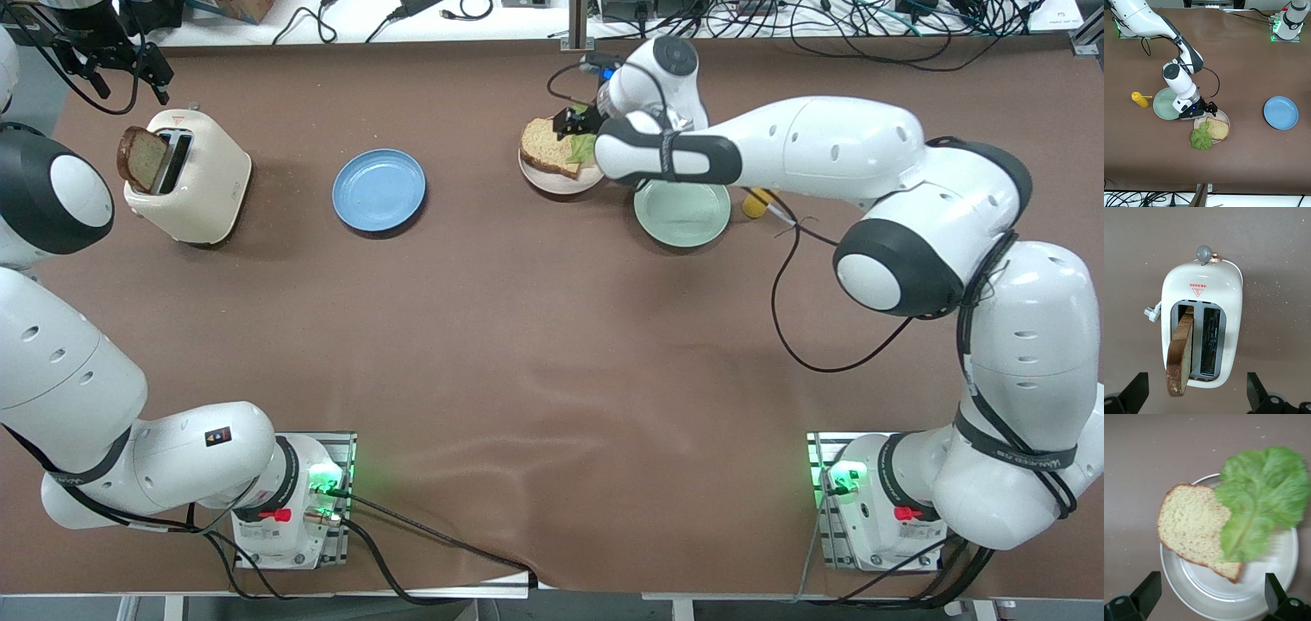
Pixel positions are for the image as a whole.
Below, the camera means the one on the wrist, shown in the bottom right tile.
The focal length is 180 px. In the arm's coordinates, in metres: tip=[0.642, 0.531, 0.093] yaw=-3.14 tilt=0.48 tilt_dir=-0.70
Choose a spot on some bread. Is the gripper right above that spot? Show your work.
Bread: at (1190, 527)
Going straight down, the gripper lands at: (1238, 567)
Error right in the image ≈ -0.063 m
Error up in the image ≈ 0.053 m
Image right, in the arm's axes = (cos(yaw), sin(yaw)) = (cos(-3.14), sin(-3.14)) = (-1.000, -0.002)
Image up, in the arm's axes = (-sin(yaw), cos(yaw)) = (0.002, -1.000)
Move = error right · image right + error up · image up = -0.063 · (-1.000, -0.002) + 0.053 · (0.002, -1.000) = (0.063, -0.053) m
Target = tip + move = (0.642, 0.531) + (0.063, -0.053) = (0.705, 0.478) m
Length of the move = √(0.063² + (-0.053)²) = 0.082 m
Lined up (within 0.02 m)? 0.082 ≥ 0.02, so no
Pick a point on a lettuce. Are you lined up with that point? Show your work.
Lettuce: at (1261, 500)
Going straight down, the gripper lands at: (1238, 567)
Error right in the image ≈ 0.037 m
Error up in the image ≈ 0.083 m
Image right, in the arm's axes = (cos(yaw), sin(yaw)) = (cos(-3.14), sin(-3.14)) = (-1.000, -0.002)
Image up, in the arm's axes = (-sin(yaw), cos(yaw)) = (0.002, -1.000)
Move = error right · image right + error up · image up = 0.037 · (-1.000, -0.002) + 0.083 · (0.002, -1.000) = (-0.037, -0.083) m
Target = tip + move = (0.642, 0.531) + (-0.037, -0.083) = (0.605, 0.448) m
Length of the move = √((-0.037)² + (-0.083)²) = 0.091 m
Lined up (within 0.02 m)? 0.091 ≥ 0.02, so no
